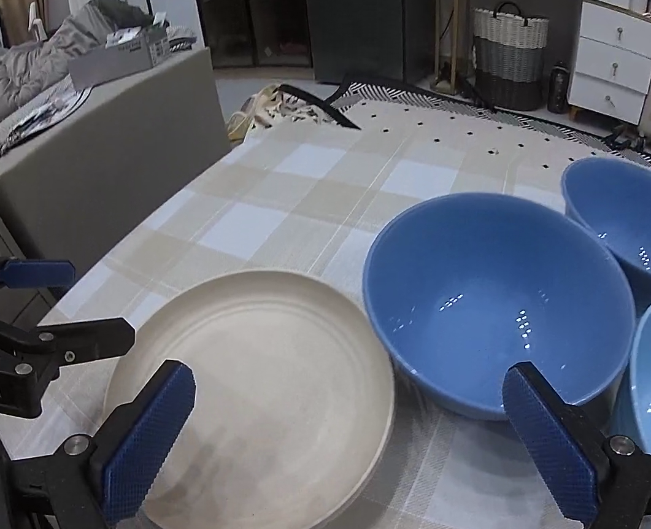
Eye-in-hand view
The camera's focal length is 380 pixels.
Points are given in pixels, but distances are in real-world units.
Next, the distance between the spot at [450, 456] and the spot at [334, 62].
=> 1840 millimeters
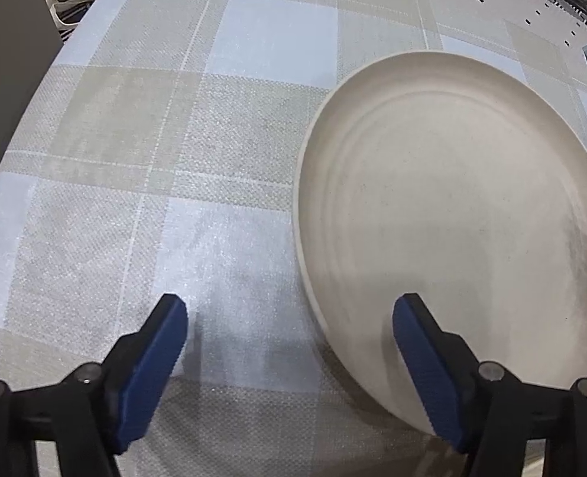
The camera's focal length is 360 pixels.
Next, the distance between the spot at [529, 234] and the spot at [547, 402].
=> 134 millimeters
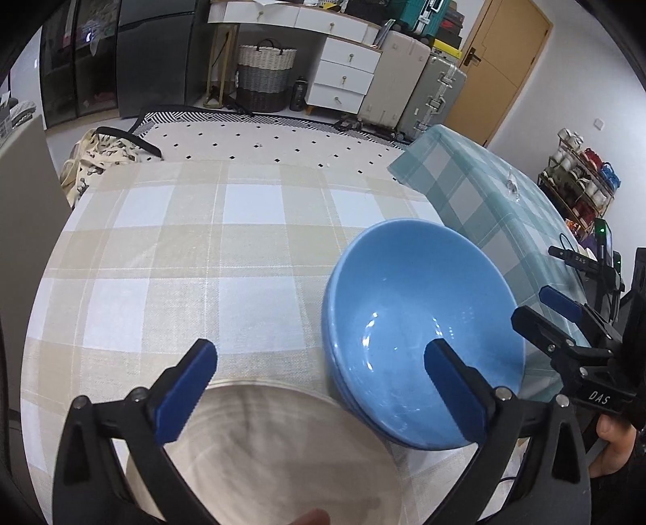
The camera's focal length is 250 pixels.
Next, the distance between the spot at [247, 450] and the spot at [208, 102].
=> 1758 millimeters
